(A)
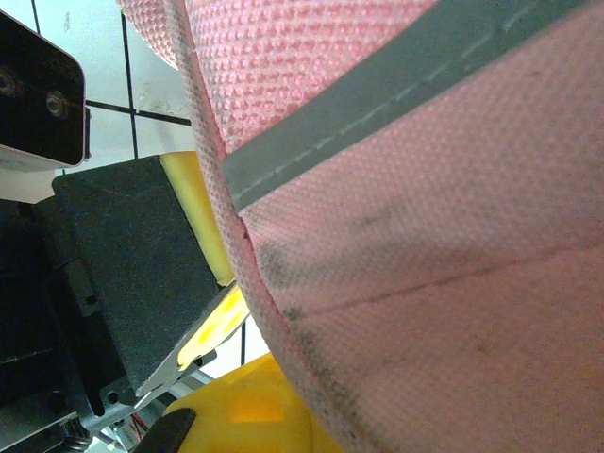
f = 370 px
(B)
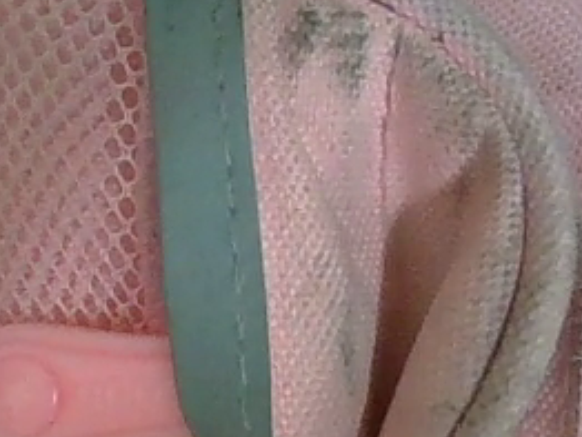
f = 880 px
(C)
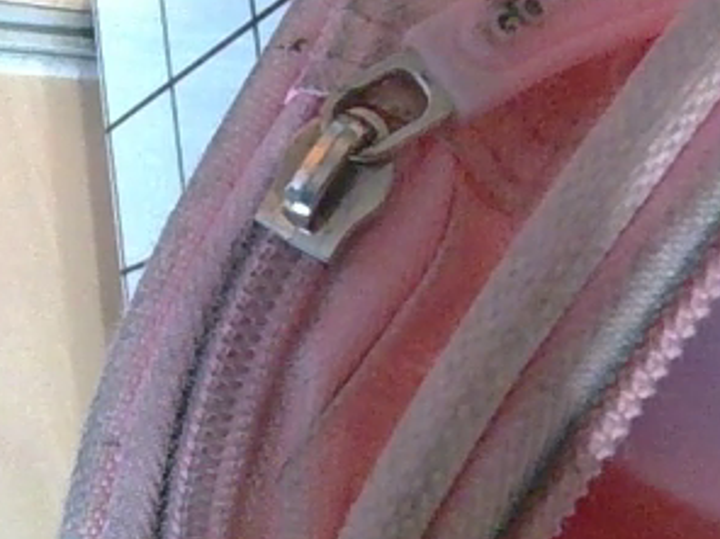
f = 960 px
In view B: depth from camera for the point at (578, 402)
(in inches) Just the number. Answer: 3.6
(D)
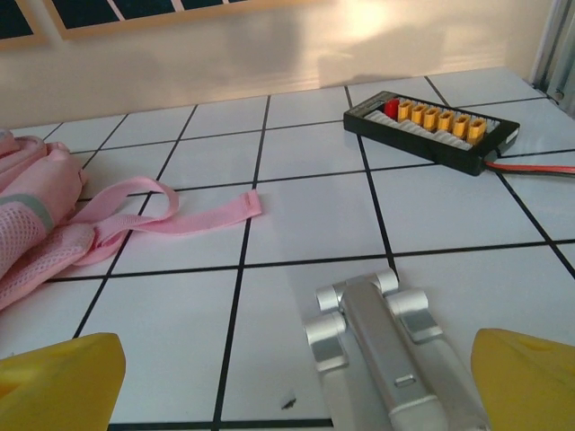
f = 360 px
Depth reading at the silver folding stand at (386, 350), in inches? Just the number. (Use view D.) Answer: 6.3
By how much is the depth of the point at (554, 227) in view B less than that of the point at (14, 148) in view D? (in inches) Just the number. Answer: 8.9
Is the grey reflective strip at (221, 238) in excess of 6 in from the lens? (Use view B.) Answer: No.
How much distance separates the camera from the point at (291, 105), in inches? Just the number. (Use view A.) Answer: 2.4
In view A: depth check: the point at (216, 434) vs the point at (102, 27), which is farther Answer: point at (102, 27)
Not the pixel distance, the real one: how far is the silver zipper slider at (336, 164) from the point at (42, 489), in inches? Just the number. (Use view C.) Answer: 25.4
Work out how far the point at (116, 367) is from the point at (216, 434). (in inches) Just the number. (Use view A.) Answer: 2.3
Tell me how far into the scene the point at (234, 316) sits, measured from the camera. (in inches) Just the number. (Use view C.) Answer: 3.5
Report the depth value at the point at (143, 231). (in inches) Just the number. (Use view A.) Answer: 3.5
